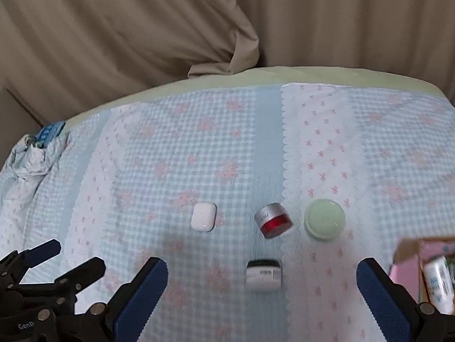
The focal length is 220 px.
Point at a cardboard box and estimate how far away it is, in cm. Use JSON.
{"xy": [408, 250], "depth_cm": 34.3}
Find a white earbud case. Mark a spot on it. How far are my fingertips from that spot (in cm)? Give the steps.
Where the fingertips would meet: pixel (261, 256), depth ~ 12.9 cm
White earbud case: pixel (204, 216), depth ~ 42.3 cm
Ahead = object depth - fingertip depth = 42.3 - 12.9 = 29.4 cm
Right of the fingertips ~ -10.8 cm
Down from the fingertips ~ 0.5 cm
Straight-line distance = sqrt(ahead**2 + right**2 + down**2) = sqrt(29.4**2 + (-10.8)**2 + 0.5**2) = 31.3 cm
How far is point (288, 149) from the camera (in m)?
0.470
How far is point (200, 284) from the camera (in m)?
0.369
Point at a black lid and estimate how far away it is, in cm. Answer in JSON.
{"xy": [264, 263], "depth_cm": 33.6}
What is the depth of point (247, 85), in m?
0.591
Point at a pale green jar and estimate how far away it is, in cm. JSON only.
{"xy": [325, 219], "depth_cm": 35.5}
